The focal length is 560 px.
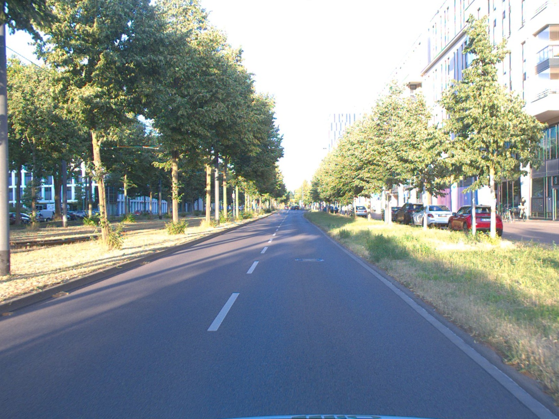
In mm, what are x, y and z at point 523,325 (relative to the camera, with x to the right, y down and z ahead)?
(2861, 1301, 6498)

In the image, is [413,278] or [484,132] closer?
[413,278]

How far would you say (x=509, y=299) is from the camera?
7947 millimetres

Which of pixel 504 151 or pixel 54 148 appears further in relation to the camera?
pixel 54 148

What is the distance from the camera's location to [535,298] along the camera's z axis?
7.79 meters

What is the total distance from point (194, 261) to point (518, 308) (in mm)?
10731

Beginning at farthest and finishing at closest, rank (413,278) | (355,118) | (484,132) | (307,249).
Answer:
(355,118) > (307,249) > (484,132) > (413,278)

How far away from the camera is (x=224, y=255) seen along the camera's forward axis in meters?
18.9

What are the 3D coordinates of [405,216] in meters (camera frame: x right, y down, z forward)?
(9.37, 0.48, 41.50)

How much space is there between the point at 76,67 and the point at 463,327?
13.8m

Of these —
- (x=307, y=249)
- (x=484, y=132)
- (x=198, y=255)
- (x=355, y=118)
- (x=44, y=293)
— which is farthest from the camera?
(x=355, y=118)

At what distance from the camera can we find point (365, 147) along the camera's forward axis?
1465 inches

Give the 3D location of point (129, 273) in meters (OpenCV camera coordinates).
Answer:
(-3.53, 1.43, 13.46)

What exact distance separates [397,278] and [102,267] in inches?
258

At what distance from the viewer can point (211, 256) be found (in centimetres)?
1797

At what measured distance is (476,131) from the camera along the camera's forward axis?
16.9 m

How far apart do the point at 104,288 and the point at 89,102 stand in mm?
7084

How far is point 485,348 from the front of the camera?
6.01 metres

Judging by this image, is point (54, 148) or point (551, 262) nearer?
point (551, 262)

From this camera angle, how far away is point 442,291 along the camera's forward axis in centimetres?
930

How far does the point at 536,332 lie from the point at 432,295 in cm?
286

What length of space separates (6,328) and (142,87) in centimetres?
1203

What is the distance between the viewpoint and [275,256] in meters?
18.0
